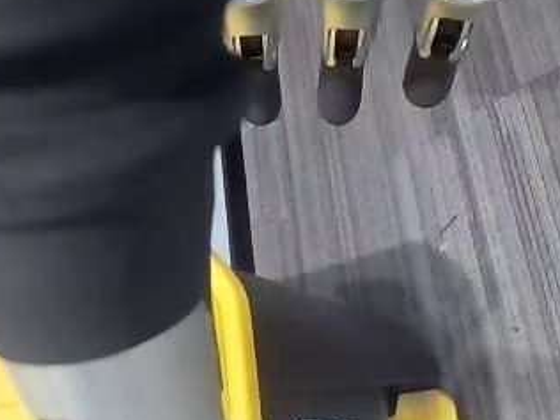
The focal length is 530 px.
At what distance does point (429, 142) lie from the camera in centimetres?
76.3

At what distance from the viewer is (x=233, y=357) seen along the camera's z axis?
0.334 m

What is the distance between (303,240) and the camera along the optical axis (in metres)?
0.877

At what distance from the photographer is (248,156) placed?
101.9 cm

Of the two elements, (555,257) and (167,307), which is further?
(555,257)

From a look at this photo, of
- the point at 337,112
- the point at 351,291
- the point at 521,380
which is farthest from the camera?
the point at 351,291

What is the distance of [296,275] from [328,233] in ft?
0.293

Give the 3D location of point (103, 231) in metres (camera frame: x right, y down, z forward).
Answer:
(-0.017, 0.002, 0.052)

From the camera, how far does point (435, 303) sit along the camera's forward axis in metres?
0.696

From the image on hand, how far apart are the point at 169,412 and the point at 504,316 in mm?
642

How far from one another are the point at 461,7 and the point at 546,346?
567 mm

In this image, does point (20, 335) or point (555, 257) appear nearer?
point (20, 335)

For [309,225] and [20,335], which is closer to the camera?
[20,335]

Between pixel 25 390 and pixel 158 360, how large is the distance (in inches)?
0.63

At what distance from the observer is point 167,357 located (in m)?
0.062

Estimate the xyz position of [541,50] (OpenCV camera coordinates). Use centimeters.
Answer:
(32.8, -19.9, 69.3)

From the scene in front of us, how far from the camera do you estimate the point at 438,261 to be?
0.709 metres

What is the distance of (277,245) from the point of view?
2.995ft

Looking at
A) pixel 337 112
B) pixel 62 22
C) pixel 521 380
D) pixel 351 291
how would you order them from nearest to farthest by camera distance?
pixel 62 22 → pixel 337 112 → pixel 521 380 → pixel 351 291

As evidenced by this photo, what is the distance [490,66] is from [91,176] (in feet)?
2.520

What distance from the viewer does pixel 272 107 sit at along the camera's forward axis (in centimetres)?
16.2

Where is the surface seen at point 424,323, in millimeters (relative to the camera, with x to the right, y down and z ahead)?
(191, 150, 699)

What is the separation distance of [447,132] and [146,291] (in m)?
0.743
